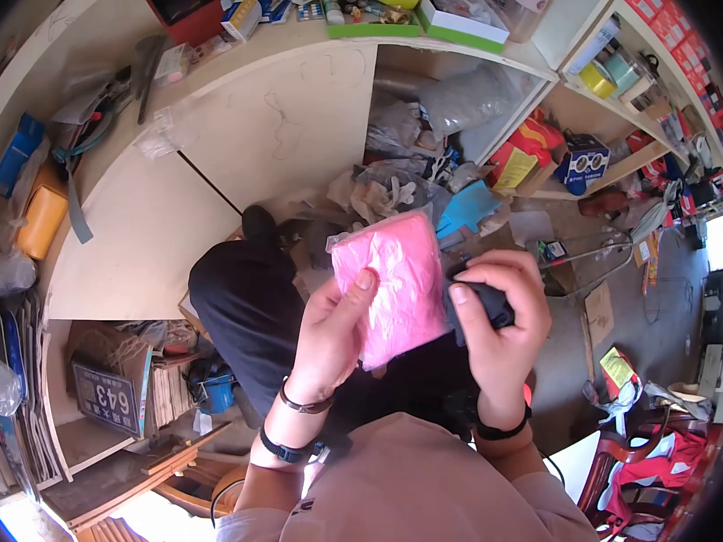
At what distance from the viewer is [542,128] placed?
692 mm

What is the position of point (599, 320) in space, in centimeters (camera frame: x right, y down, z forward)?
(144.5, 29.7, 120.3)

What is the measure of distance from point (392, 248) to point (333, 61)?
411mm

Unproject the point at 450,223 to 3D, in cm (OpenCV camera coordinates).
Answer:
(28.1, -15.0, 83.9)

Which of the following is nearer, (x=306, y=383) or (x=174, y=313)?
(x=306, y=383)

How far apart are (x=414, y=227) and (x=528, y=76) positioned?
63.5cm

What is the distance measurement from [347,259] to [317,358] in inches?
3.33

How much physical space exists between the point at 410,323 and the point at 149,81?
21.98 inches

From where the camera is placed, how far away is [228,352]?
36.9 centimetres

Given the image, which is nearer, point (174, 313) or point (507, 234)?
point (174, 313)

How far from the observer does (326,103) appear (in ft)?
1.677

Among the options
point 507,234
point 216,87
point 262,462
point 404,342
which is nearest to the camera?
point 404,342

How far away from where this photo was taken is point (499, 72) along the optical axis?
22.38 inches

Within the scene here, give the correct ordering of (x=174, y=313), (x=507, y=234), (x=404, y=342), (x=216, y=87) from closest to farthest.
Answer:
(x=404, y=342)
(x=216, y=87)
(x=174, y=313)
(x=507, y=234)

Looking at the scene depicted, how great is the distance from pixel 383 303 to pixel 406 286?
25mm

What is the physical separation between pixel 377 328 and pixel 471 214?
70.3 centimetres

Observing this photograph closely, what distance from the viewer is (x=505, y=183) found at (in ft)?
3.536

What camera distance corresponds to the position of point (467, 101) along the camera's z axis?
620mm

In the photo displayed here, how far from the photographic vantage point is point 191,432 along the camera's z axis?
981 millimetres

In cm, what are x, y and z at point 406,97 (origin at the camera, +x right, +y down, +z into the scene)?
(14.4, -53.7, 73.5)

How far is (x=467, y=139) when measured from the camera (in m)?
0.863

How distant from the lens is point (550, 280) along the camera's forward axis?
46.23 inches

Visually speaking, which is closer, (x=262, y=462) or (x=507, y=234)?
(x=262, y=462)
